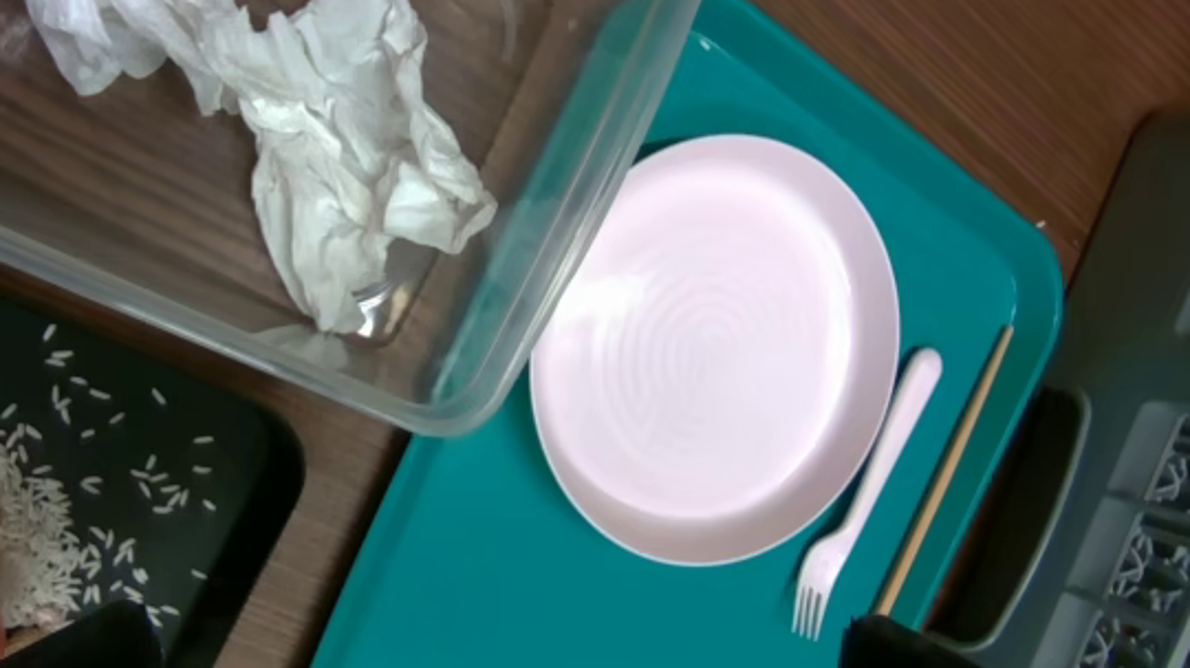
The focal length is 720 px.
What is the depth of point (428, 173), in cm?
24.2
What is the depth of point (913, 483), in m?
0.386
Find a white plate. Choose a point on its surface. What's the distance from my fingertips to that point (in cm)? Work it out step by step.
Where the fingertips would meet: pixel (493, 641), depth ~ 9.5 cm
White plate: pixel (715, 356), depth ~ 32.8 cm
Forward = object depth - fingertip depth = 32.8 - 9.5 = 23.3 cm
Right of the fingertips ~ 9.9 cm
Down from the fingertips ~ -4.9 cm
Distance = sqrt(forward**2 + right**2 + down**2) = sqrt(23.3**2 + 9.9**2 + (-4.9)**2) = 25.8 cm
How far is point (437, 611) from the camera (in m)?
0.308
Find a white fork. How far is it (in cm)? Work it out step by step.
Position in the image: (823, 563)
Edge pixels: (796, 630), (927, 348)
Span in pixels = sqrt((927 - 796)**2 + (630 - 348)**2) = 311 px
Physical span ~ 16.0 cm
Depth = focal length * physical span / span in pixels = 720 * 16.0 / 311 = 37.0 cm
